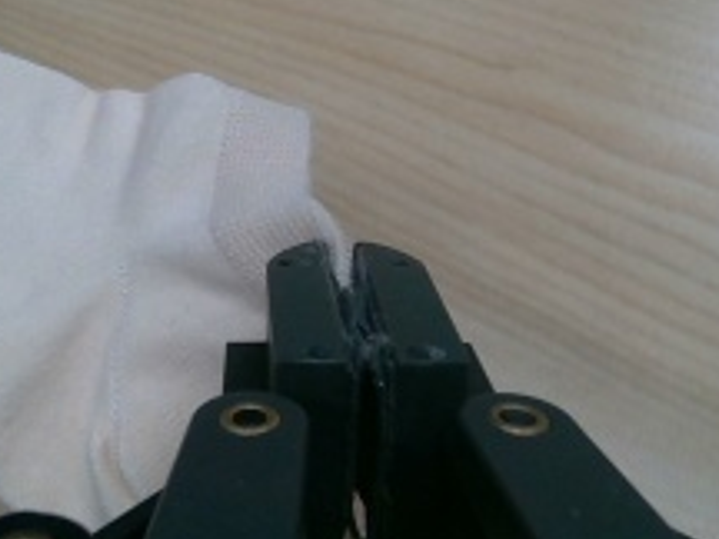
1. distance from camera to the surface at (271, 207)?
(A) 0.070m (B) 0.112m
B
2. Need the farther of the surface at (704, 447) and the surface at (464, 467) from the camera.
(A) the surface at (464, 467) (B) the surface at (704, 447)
B
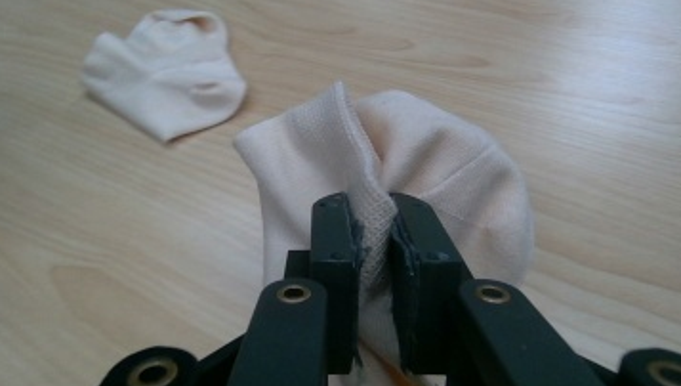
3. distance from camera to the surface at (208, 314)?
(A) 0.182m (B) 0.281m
A
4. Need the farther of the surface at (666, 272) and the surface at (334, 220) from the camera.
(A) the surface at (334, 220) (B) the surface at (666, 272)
B
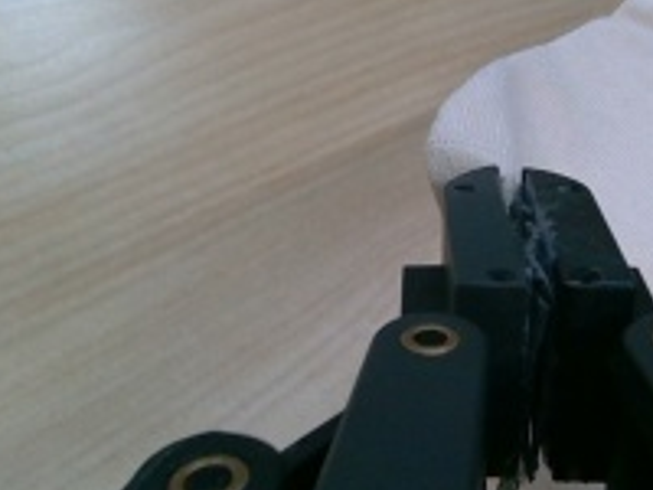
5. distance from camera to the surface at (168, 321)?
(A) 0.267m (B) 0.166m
B
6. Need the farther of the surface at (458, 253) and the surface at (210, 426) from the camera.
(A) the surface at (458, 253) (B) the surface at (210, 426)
B
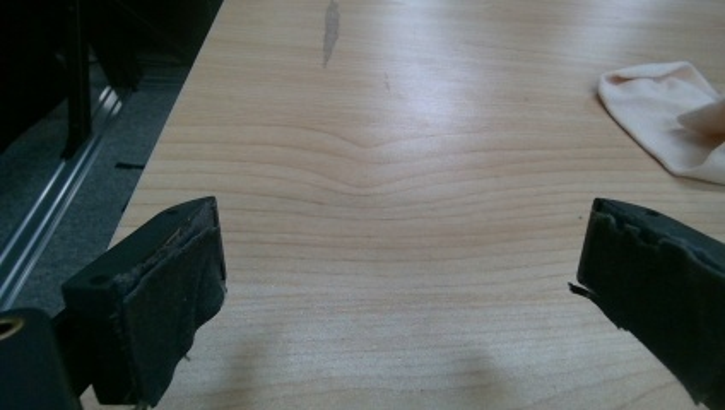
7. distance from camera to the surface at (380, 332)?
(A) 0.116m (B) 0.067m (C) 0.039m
A
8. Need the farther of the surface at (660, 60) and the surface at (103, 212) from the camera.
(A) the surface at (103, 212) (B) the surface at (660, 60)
A
